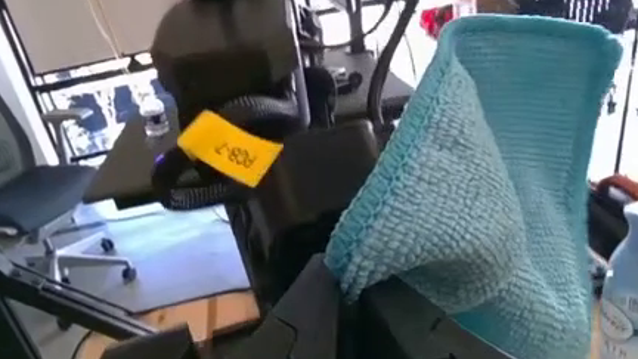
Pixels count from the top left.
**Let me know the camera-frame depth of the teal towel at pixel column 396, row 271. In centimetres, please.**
About 9.2 cm.

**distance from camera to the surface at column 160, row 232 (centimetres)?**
About 278.0 cm.

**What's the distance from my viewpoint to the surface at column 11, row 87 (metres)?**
About 2.867 m.

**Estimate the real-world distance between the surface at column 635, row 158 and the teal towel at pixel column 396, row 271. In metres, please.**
About 3.165 m.

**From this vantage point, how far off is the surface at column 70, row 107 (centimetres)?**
About 301.3 cm.

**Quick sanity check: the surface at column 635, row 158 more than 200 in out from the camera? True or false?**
False.

